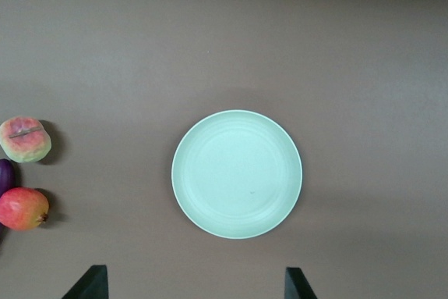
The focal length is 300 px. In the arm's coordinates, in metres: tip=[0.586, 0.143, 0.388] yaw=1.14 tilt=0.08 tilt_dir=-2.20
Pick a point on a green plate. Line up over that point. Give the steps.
Green plate: pixel (237, 175)
Going straight down, the gripper lands at: (227, 174)
Error right in the image ~ 0.018 m
Error up in the image ~ -0.001 m
Image right, in the arm's axes = (cos(yaw), sin(yaw)) = (cos(1.14), sin(1.14)) = (0.418, 0.909)
Image up, in the arm's axes = (-sin(yaw), cos(yaw)) = (-0.909, 0.418)
Move = error right * image right + error up * image up = 0.018 * (0.418, 0.909) + (-0.001) * (-0.909, 0.418) = (0.008, 0.016) m
New position = tip + move = (0.586, 0.143) + (0.008, 0.016) = (0.594, 0.159) m
Distance to move = sqrt(0.008**2 + 0.016**2) = 0.018 m
Lined up before the move (within 0.02 m)? 0.018 < 0.02, so yes
